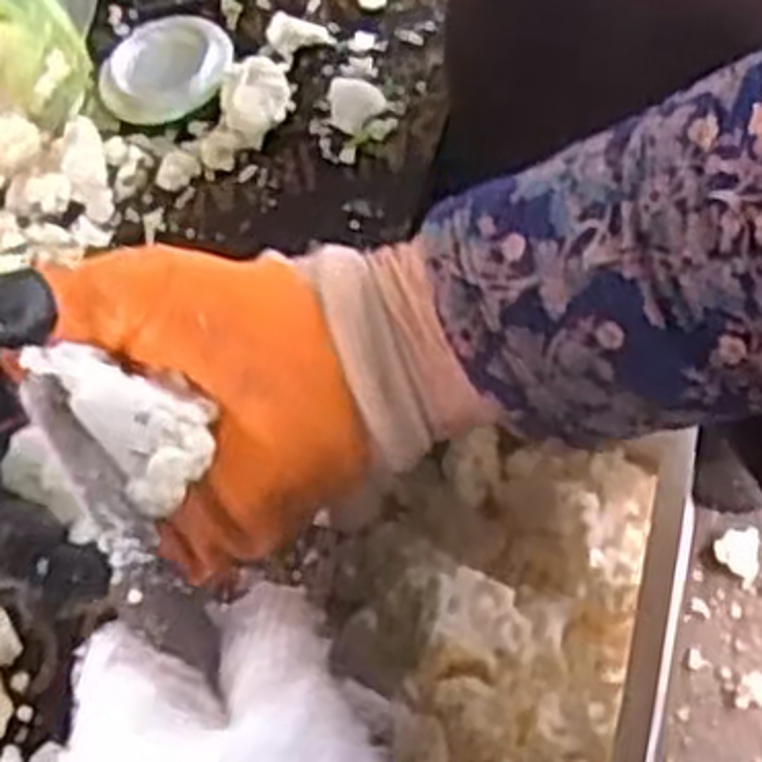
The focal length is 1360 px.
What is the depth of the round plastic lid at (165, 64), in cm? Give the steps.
Opposite edges: (99, 69), (230, 69)
True size ≈ 6.2 cm
Size in pixels = 230 − 99 = 131 px
Distance = focal length × true size / size in pixels = 1360 × 6.2 / 131 = 64.4 cm
